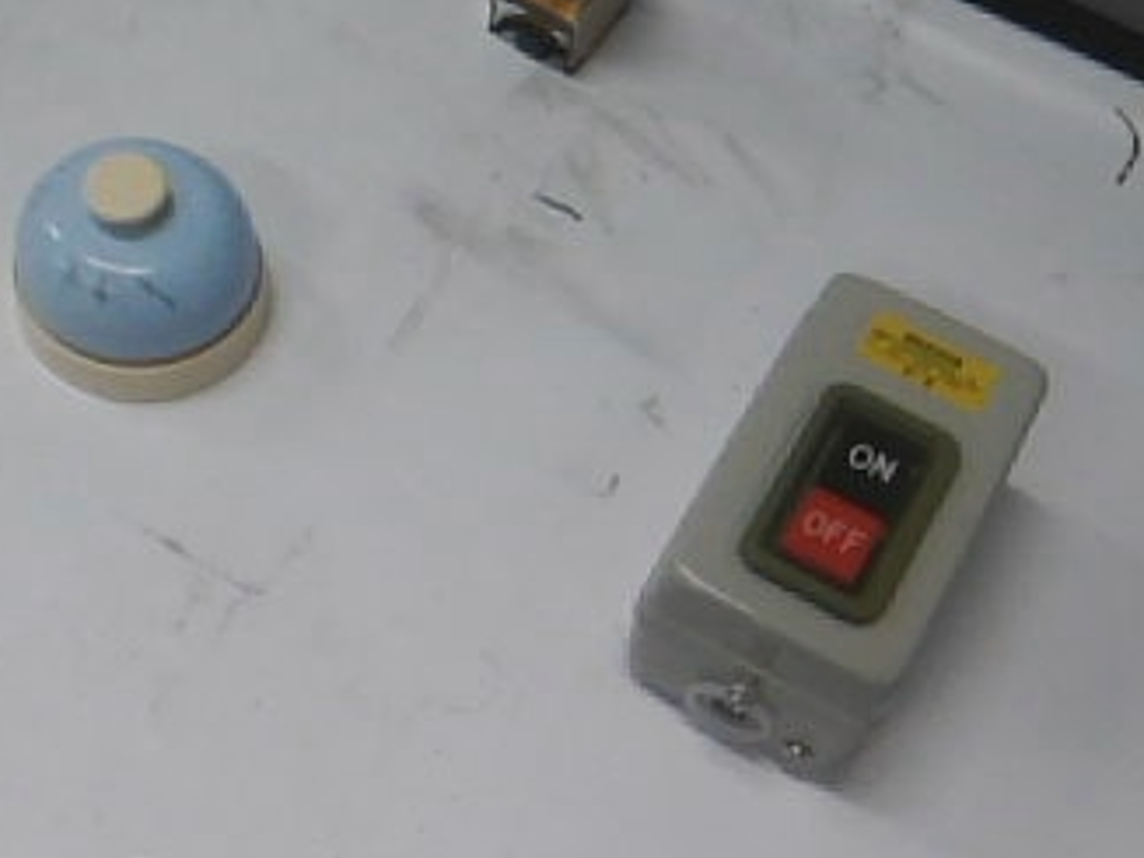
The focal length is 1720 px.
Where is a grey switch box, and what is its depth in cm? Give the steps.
Position in the image: (809, 569)
Edges: (719, 737), (938, 314)
Span in the image = √((938 - 719)² + (737 - 314)²) = 476 px
Actual span ≈ 10.7 cm
Distance = focal length × actual span / span in the image = 1720 × 10.7 / 476 = 38.7 cm
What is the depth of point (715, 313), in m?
0.449
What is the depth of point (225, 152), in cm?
45.9
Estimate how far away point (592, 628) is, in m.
0.408
